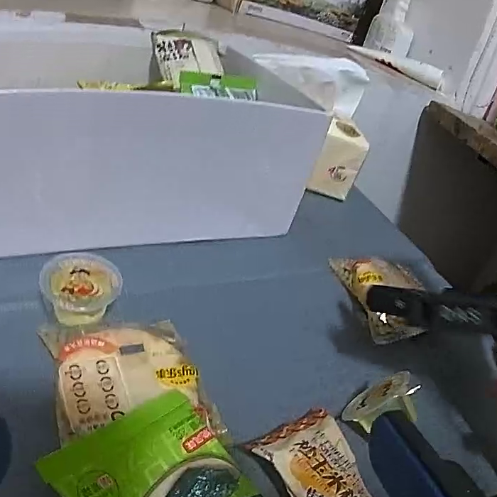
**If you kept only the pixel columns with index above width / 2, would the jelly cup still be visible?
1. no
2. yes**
1. no

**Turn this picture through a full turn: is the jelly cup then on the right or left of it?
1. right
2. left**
2. left

